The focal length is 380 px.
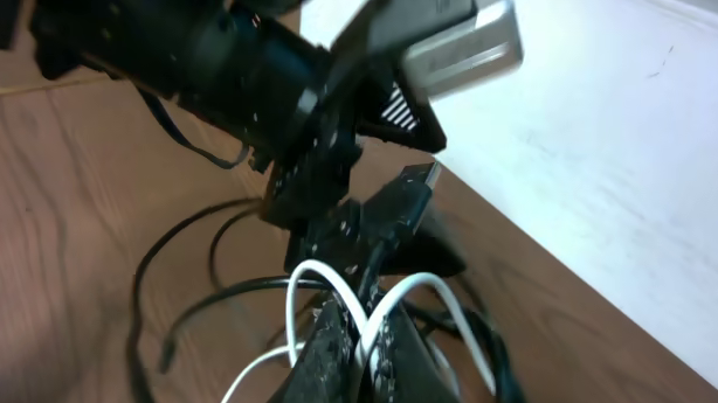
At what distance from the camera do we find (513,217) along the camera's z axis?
644 mm

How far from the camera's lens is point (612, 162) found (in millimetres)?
495

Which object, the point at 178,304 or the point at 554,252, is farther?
the point at 554,252

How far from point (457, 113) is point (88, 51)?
0.59 meters

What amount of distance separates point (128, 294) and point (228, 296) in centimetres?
11.6

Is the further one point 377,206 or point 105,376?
point 105,376

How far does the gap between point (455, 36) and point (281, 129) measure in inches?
3.13

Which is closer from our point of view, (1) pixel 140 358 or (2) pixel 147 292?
(1) pixel 140 358

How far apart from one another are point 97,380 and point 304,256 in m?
0.36

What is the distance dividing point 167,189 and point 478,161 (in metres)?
0.50

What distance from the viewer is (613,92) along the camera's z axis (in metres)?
0.46

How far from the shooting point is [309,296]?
1.537ft

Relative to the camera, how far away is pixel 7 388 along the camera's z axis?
0.36 metres

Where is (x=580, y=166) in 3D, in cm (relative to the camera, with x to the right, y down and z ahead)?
(30.9, -4.9, 52.8)

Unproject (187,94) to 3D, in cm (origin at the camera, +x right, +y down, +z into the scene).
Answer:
(-7.0, -4.4, 15.3)

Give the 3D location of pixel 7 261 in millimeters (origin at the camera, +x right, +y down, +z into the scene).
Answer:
(-422, 72, 449)

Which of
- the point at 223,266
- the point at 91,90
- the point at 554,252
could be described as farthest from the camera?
the point at 91,90

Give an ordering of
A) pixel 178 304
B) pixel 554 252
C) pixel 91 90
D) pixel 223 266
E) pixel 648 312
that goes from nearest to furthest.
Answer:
pixel 178 304 < pixel 223 266 < pixel 648 312 < pixel 554 252 < pixel 91 90

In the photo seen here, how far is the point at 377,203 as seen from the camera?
5.97 inches

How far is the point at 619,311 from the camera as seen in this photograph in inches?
21.89

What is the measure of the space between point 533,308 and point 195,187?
527 mm

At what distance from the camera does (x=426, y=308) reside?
49.9cm

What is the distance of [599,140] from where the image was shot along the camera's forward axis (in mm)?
496
